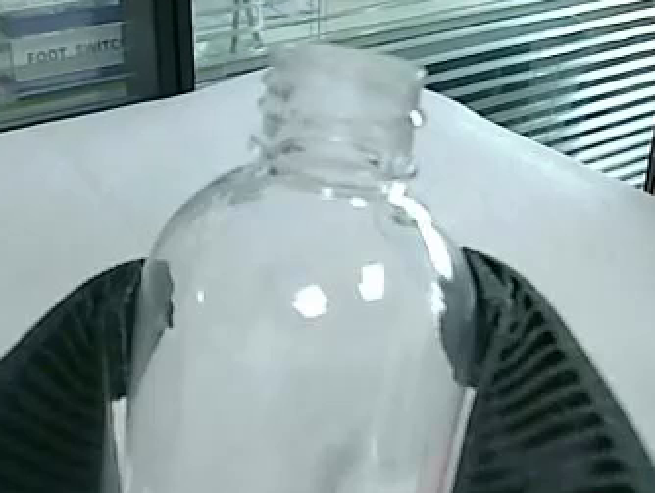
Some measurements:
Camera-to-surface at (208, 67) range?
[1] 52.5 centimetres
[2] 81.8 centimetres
[2] 81.8 centimetres
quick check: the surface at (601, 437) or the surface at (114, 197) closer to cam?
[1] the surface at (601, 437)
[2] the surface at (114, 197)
[1] the surface at (601, 437)
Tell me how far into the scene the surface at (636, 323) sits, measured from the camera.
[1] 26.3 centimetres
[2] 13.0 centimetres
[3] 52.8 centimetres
[3] 52.8 centimetres
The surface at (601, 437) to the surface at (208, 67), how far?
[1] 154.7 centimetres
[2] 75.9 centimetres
[2] 75.9 centimetres
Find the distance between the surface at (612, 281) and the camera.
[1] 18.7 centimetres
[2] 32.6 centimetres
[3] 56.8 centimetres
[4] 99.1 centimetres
[3] 56.8 centimetres
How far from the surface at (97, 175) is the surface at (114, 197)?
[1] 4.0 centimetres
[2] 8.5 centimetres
[1] 4.0 centimetres
